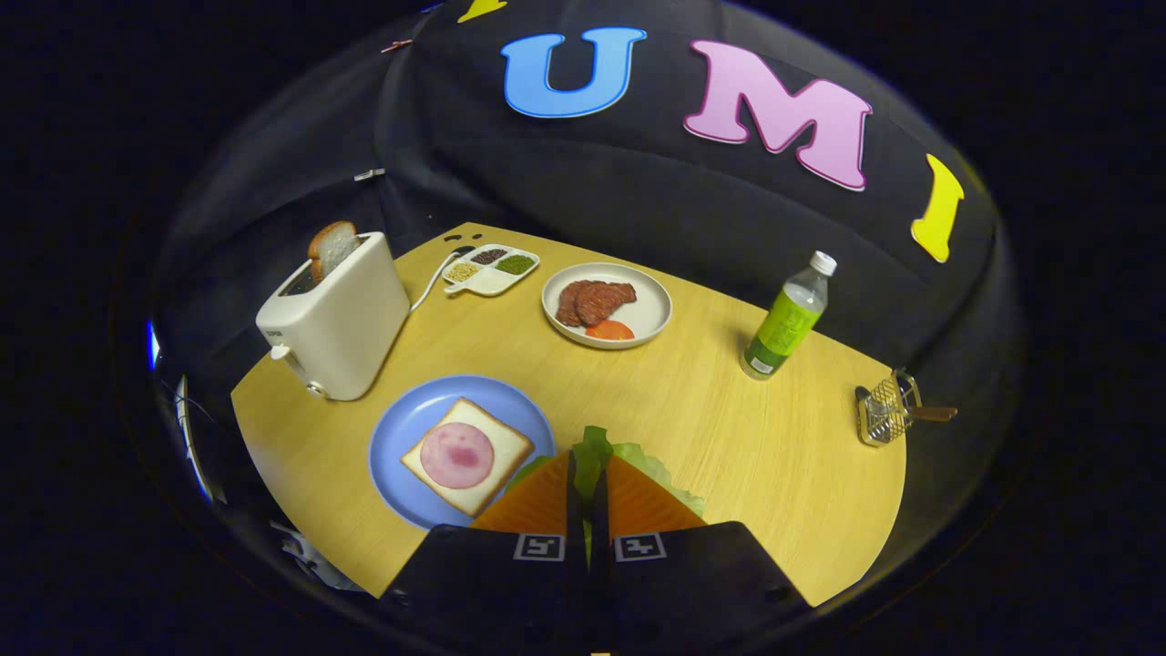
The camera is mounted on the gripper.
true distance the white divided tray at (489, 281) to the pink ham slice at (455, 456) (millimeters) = 355
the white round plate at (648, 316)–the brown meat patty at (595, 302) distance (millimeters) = 88
